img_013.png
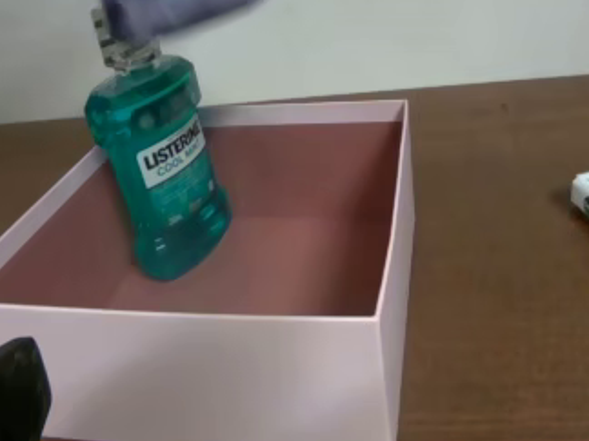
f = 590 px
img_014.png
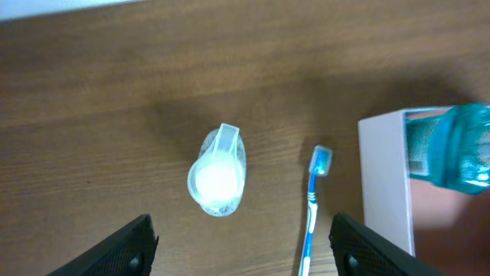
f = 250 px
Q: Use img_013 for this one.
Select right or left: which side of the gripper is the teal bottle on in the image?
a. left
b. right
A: a
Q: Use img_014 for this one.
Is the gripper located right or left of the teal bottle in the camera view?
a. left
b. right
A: a
